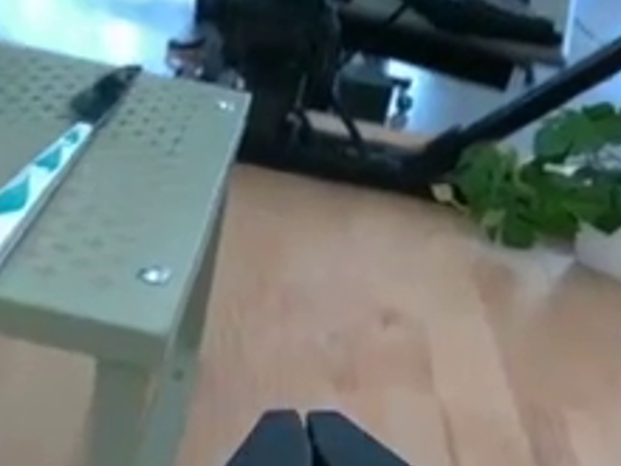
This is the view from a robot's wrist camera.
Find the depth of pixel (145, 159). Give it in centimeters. Looks like 34.1 centimeters.
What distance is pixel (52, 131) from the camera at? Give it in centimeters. It's 34.6 centimeters away.
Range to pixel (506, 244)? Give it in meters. Pixel (506, 244) sits about 0.744 meters away.
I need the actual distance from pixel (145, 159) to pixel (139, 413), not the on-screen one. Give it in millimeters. ~121 millimeters
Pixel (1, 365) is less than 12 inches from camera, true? no
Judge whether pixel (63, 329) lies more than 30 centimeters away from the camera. no
